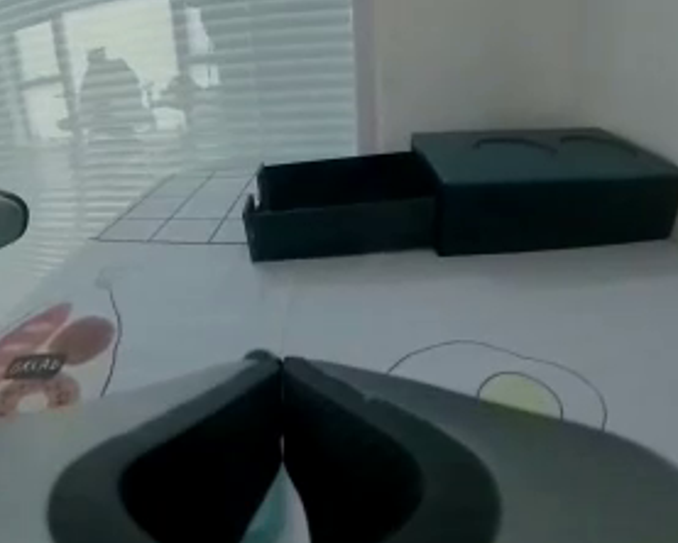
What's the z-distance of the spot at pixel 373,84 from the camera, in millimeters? Close to 454 millimeters.
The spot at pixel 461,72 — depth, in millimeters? 434 millimeters from the camera.
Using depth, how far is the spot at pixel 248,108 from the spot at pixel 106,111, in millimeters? They're about 252 millimeters apart.
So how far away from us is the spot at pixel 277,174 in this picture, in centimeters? 39.3 centimeters or so.
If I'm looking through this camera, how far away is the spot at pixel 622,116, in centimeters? Estimated at 34.6 centimeters.
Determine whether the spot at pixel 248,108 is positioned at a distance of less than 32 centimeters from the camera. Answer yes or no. No.
